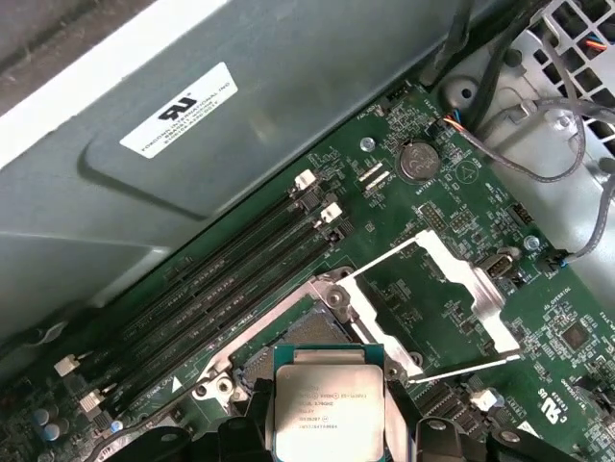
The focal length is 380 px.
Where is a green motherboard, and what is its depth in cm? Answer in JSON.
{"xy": [148, 346], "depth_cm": 19.2}
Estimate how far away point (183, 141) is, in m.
0.105
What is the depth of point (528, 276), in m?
0.199
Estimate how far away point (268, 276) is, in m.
0.195
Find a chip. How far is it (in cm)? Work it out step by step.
Position in the image: (575, 336)
Opposite edges: (567, 344), (585, 328)
Size in the image = sqrt((585 - 567)**2 + (344 - 328)**2) = 24 px
Real size ~ 1.3 cm
Distance from the camera = focal length * real size / size in the image = 380 * 1.3 / 24 = 20.6 cm
